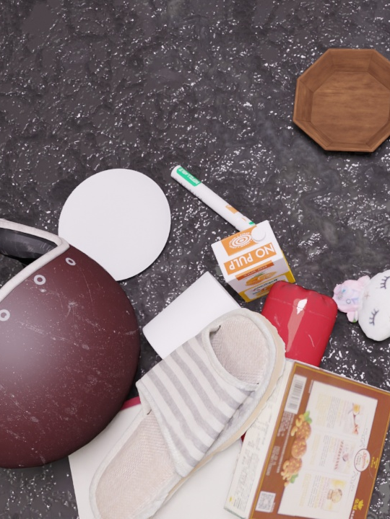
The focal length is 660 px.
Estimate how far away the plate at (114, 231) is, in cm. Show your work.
Endpoints: (76, 186), (160, 253)
Real span ≈ 12.5 cm
Span in pixels = √((160 − 76)² + (253 − 186)²) = 107 px
Distance = focal length × real span / span in pixels = 660 × 12.5 / 107 = 77.1 cm
